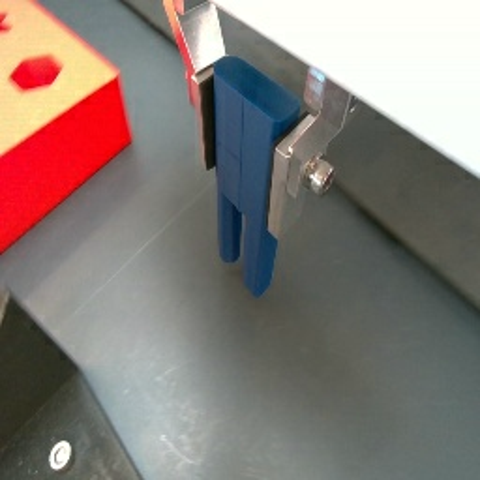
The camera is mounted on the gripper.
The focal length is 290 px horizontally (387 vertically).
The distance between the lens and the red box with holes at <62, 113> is 19.7cm.
